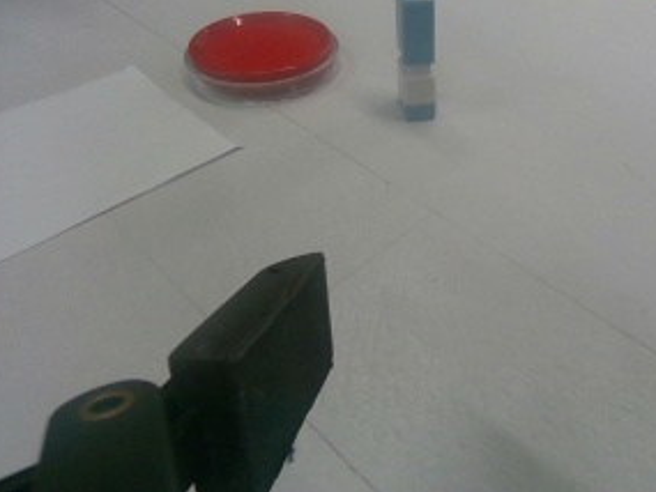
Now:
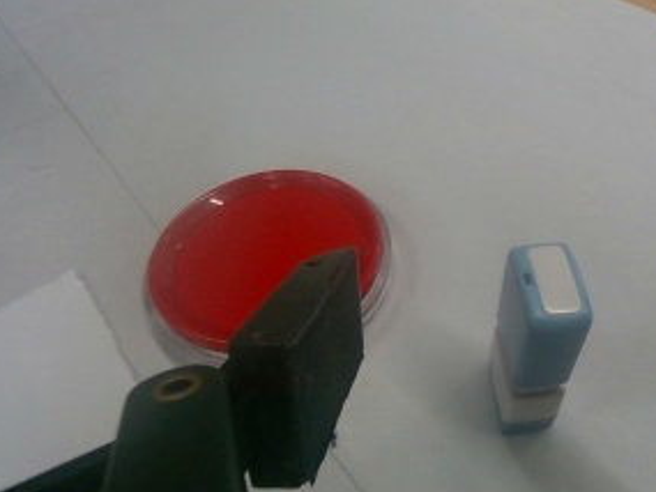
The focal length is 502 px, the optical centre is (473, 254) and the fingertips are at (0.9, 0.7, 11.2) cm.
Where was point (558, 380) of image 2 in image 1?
[426, 57]
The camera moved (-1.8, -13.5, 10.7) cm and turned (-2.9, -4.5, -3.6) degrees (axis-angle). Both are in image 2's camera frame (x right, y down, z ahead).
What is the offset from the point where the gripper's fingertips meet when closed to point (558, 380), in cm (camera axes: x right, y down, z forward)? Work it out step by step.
Same point in image 1: (426, 57)
Lens distortion: small
With the camera's turn undone = (426, 57) rotated by (2.9, 4.5, 3.6) degrees = (478, 26)
Shift in y = 26 - 380 = -354 px
Pixels from centre = 26 - 254 = -228 px
Depth = (focal length · move down - pixels from centre · move ahead) / shift = (502 · (-13.5) - (-228) · 10.7) / (-354) = (-6777 - (-2439.6)) / (-354) = -4337.4 / (-354) = 12.3 cm
Right of the camera = (x - centre x) · depth / focal length = (558 - 473) · 12.3 / 502 = 2.1 cm
Down from the camera = (y - centre y) · depth / focal length = (380 - 254) · 12.3 / 502 = 3.1 cm
Offset = (right, down, depth) - fingertips = (2.1, 3.1, 12.3) - (0.9, 0.7, 11.2) = (1.2, 2.4, 1.1) cm
Between the fingers? no
